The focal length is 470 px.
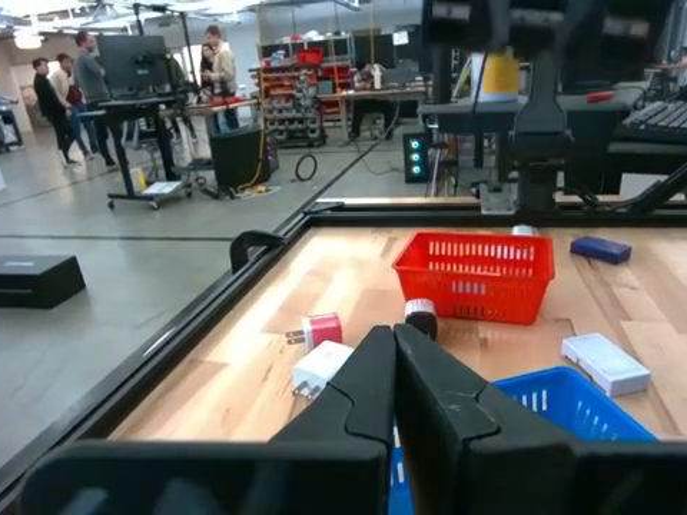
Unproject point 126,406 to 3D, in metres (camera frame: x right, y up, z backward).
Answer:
(-0.174, -0.120, -0.372)

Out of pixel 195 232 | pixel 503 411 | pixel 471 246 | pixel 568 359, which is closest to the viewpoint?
pixel 503 411

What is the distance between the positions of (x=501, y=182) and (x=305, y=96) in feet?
15.191

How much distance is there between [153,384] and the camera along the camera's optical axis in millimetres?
402

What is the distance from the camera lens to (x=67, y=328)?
226.3cm

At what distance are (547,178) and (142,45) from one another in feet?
12.370

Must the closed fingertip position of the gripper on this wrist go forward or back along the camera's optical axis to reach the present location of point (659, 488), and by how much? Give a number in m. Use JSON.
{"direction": "back", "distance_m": 0.074}

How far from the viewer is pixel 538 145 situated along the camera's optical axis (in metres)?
0.649

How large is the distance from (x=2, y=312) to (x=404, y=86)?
4126 millimetres

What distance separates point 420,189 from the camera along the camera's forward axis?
357.2cm

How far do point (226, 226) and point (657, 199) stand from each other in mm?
3112

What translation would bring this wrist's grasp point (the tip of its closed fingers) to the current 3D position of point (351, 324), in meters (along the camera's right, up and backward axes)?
(-0.004, -0.048, -0.368)

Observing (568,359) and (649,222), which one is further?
(649,222)

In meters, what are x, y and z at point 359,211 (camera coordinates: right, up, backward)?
(0.029, 0.082, -0.816)

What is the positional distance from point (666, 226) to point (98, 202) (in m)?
4.688

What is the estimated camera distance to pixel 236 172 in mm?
4220

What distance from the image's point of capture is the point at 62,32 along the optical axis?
16.260ft

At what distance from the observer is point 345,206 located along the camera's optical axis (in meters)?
0.827

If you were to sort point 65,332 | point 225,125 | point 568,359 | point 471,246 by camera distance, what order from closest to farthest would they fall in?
1. point 568,359
2. point 471,246
3. point 65,332
4. point 225,125

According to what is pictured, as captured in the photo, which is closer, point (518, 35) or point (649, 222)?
point (518, 35)

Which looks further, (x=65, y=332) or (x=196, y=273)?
(x=196, y=273)

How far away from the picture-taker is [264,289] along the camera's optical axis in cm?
57.1

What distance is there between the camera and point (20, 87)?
512.1 centimetres

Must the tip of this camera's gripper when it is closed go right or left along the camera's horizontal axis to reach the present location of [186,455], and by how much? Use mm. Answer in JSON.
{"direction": "left", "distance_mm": 24}

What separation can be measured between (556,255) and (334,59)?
16.204 ft

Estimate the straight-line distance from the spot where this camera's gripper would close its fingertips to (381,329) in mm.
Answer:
8

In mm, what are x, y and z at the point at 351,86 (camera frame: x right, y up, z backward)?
(86, 1872, -5079)
